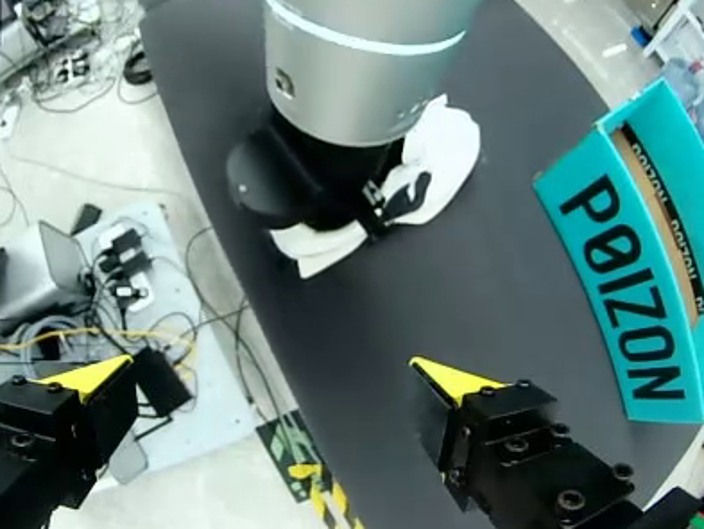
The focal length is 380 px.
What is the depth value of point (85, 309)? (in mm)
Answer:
938 mm
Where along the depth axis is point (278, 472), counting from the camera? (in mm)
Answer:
1052 mm
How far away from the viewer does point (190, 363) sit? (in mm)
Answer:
985 mm
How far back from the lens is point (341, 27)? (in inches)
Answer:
5 in
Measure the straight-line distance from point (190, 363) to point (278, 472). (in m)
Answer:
0.45 m
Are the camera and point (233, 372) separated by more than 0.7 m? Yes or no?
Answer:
Yes
